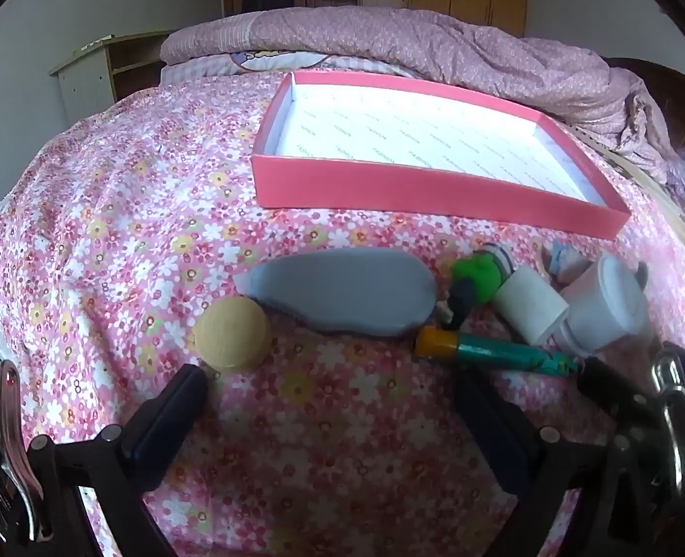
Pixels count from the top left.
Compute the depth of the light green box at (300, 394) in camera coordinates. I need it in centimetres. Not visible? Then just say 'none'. none
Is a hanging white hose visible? No
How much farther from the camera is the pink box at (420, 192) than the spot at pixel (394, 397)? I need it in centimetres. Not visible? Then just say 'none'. 4.5
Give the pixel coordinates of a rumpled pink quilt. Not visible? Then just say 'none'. (440, 42)
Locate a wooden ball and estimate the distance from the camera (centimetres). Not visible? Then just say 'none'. (233, 334), 10.8 cm
